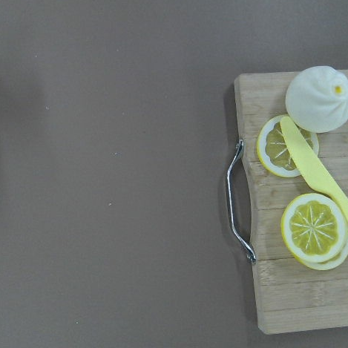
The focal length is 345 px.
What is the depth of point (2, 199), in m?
0.319
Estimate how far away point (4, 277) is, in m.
0.311
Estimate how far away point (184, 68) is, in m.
0.342
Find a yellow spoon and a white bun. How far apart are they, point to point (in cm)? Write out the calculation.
Yellow spoon: pixel (325, 185), depth ≈ 31.0 cm
White bun: pixel (321, 97), depth ≈ 29.1 cm
Offset across the image ≈ 7.6 cm
Depth offset = 31.0 - 29.1 = 1.9 cm
Total distance = √(offset across the image² + depth offset²) = √(7.6² + 1.9²) = 7.8 cm
